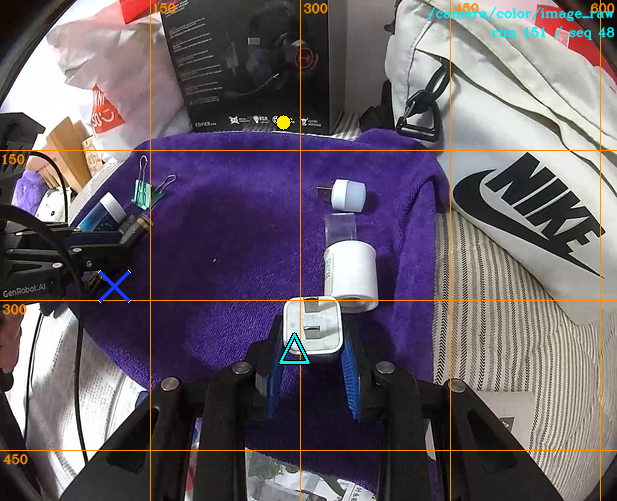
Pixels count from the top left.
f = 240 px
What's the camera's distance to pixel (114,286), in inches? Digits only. 5.7
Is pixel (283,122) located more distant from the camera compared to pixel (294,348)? Yep.
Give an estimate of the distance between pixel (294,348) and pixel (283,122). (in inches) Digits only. 10.2
